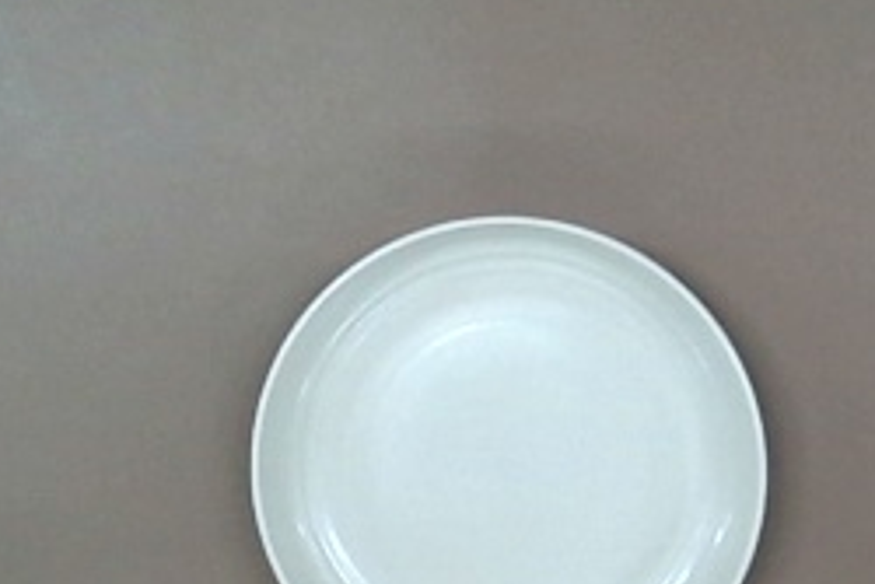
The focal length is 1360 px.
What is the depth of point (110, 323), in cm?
54.3
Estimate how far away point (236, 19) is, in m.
0.524
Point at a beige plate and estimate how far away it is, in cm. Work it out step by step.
Location: (509, 470)
Opposite edges: (250, 472), (768, 472)
Span in pixels = 768 − 250 = 518 px
Real span ≈ 20.0 cm
Depth = focal length × real span ÷ span in pixels = 1360 × 20.0 ÷ 518 = 52.5 cm
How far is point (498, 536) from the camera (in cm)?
54.6
